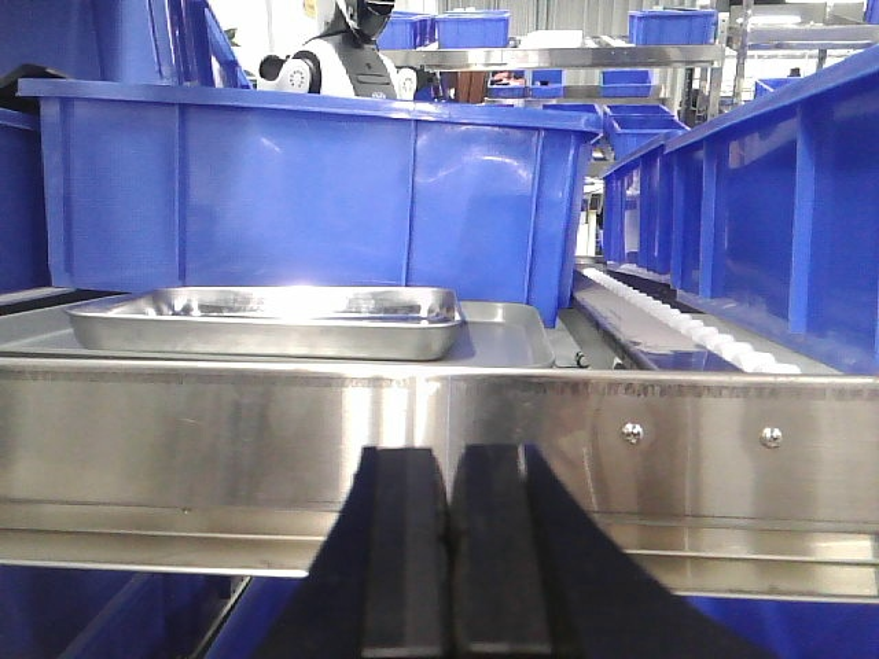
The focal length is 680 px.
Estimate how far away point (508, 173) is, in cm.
55.6
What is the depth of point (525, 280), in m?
0.572
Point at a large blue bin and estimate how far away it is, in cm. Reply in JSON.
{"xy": [302, 191], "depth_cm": 55.4}
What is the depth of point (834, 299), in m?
0.400
